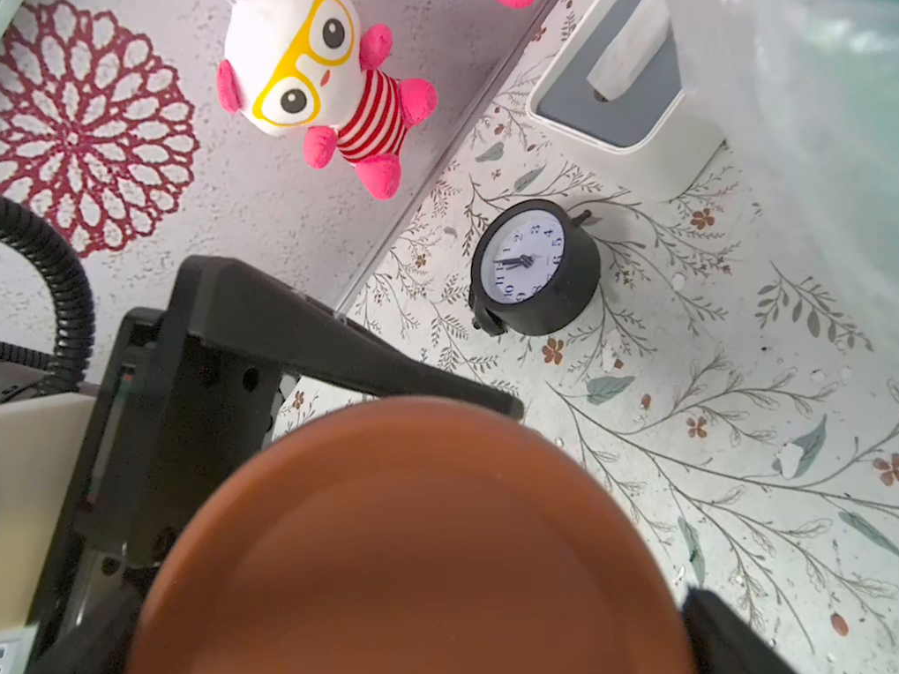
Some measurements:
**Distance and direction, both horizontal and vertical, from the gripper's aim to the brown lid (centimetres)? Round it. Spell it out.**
Zero centimetres to the left and two centimetres up.

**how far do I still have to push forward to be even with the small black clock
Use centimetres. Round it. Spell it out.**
Thirty-two centimetres.

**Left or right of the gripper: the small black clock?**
Right.

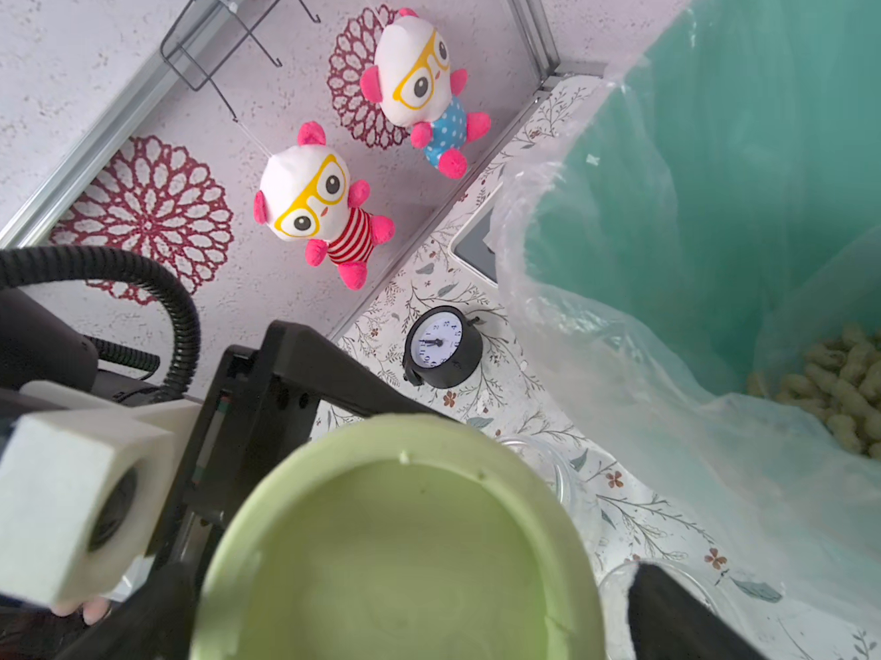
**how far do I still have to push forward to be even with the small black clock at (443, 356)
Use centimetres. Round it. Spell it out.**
Thirty-nine centimetres.

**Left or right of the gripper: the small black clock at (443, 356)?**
Right.

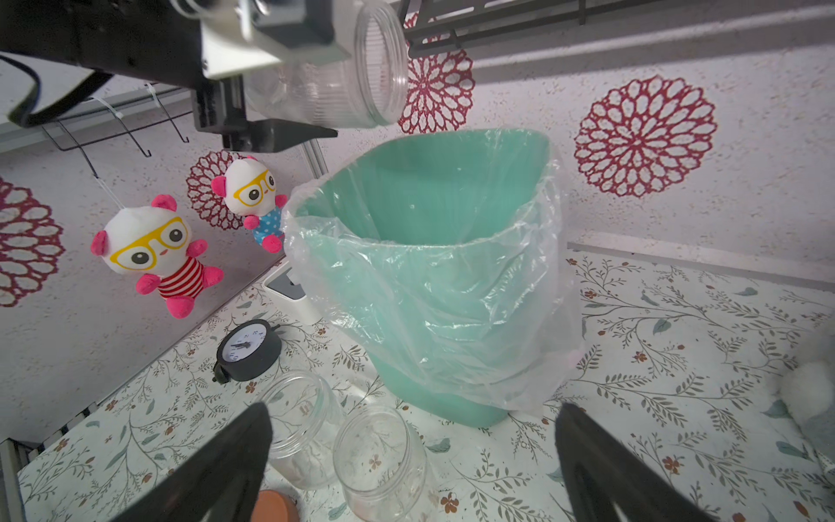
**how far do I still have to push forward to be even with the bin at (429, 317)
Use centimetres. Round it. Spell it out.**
Ten centimetres.

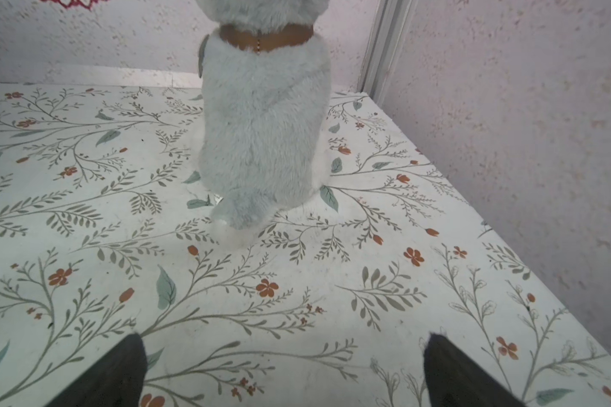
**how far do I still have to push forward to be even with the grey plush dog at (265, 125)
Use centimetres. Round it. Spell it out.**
Fifteen centimetres.

